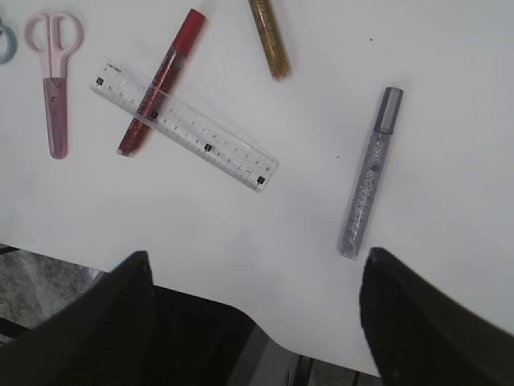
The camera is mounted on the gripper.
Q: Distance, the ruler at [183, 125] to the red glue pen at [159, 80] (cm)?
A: roughly 3.9 centimeters
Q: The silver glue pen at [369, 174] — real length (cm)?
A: It's 12.7 centimeters long.
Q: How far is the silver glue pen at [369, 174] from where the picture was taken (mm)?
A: The camera is 288 millimeters from the silver glue pen at [369, 174].
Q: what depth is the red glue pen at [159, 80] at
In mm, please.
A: That's 312 millimeters.
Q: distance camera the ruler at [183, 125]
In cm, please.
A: The ruler at [183, 125] sits about 31.5 centimeters away.
